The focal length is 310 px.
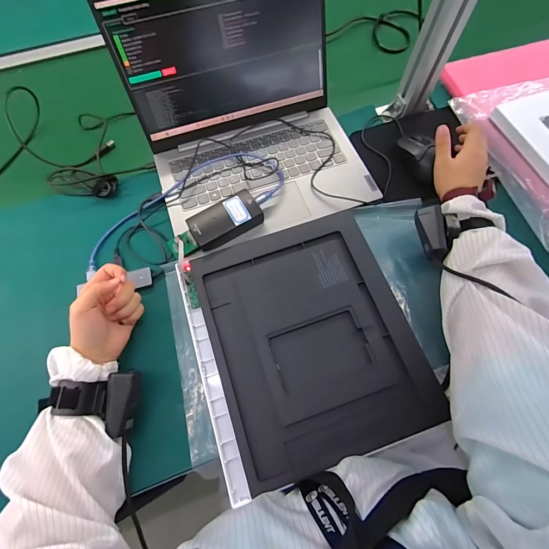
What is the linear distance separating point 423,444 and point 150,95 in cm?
71.1

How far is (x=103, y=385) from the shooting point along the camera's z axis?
354 mm

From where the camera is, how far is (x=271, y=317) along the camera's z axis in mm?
401

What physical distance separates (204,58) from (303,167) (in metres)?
0.221

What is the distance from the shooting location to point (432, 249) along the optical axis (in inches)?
15.67

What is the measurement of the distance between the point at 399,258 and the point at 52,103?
0.835 meters

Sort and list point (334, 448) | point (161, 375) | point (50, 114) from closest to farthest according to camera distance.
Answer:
1. point (334, 448)
2. point (161, 375)
3. point (50, 114)

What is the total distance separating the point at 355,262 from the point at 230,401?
0.804 feet

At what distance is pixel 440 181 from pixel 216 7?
1.347 feet

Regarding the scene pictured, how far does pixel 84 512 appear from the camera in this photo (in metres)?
0.305

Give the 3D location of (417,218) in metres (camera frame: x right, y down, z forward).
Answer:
(0.200, -0.079, 0.431)

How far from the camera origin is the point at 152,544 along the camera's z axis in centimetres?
58.4

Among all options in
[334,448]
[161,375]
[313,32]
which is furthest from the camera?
[313,32]

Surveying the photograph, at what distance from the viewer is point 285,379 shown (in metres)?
0.380

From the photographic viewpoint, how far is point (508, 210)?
19.14 inches

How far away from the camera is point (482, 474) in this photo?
0.238m

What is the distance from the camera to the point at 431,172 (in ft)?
1.575

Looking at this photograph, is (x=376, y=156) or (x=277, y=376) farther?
(x=376, y=156)

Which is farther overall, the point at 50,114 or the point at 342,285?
the point at 50,114

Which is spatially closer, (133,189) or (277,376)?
(277,376)

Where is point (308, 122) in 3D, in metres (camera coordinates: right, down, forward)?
(0.062, -0.275, 0.556)

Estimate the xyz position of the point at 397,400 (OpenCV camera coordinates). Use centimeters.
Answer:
(14.7, 15.0, 36.6)

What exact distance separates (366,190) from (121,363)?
437 mm
